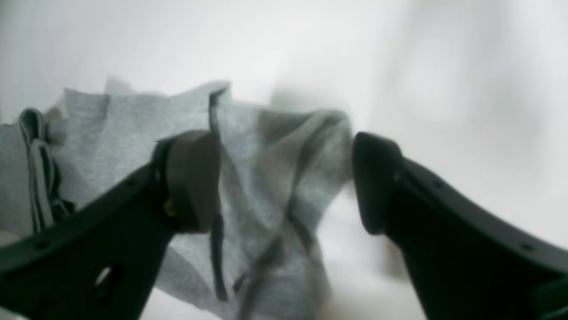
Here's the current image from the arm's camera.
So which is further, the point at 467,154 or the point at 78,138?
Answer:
The point at 78,138
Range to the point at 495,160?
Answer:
Approx. 11.5 cm
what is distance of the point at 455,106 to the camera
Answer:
Approx. 12.2 cm
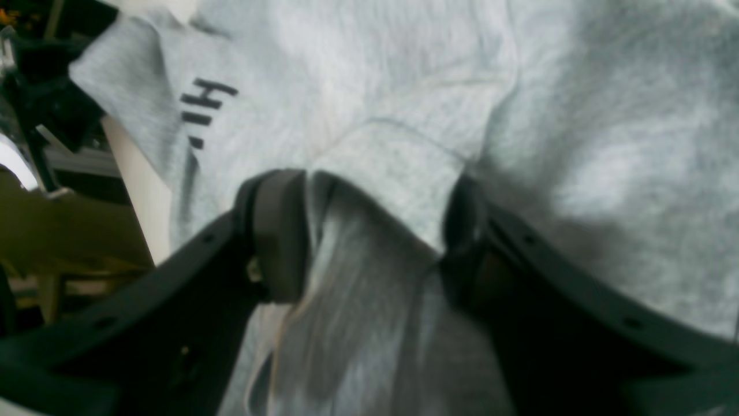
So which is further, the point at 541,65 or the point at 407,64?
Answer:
The point at 407,64
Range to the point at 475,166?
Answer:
Approx. 9.7 cm
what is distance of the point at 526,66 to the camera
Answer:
Approx. 10.5 cm
